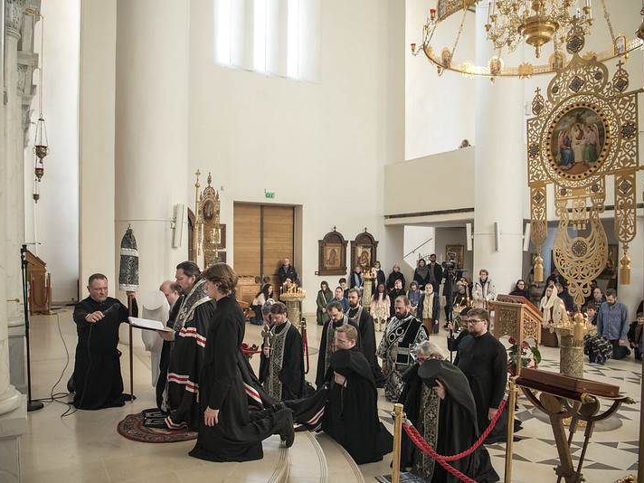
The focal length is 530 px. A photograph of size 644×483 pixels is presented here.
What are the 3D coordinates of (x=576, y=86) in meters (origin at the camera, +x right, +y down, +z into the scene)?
(2.48, -1.51, 5.16)

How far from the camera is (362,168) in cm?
1808

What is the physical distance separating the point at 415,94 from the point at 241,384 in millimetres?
19519

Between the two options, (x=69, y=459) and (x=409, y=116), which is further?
(x=409, y=116)

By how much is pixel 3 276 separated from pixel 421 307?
11.1m

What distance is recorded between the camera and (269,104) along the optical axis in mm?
16437

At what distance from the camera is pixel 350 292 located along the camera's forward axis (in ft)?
25.0

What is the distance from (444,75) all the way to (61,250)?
16721 mm

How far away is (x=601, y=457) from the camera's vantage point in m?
5.63

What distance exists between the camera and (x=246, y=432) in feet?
14.3

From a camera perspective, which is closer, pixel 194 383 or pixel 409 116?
pixel 194 383

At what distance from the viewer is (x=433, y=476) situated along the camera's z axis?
4773 millimetres

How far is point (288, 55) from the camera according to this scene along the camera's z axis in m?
17.4

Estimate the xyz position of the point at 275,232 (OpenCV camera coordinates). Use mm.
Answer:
(-1490, -304, 16938)

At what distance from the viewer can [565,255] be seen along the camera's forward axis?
17.1 ft

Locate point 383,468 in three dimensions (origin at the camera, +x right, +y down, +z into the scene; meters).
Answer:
(0.61, 2.24, 5.23)

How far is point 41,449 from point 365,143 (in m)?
15.0

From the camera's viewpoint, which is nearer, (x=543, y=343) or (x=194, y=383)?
(x=194, y=383)

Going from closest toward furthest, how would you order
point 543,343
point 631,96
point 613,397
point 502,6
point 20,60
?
point 613,397 < point 631,96 < point 502,6 < point 20,60 < point 543,343

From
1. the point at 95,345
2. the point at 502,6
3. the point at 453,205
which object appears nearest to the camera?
the point at 95,345

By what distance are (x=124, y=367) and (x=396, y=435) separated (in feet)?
19.2

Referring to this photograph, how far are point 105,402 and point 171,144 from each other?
6.24m

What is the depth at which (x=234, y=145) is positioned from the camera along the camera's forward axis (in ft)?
51.9
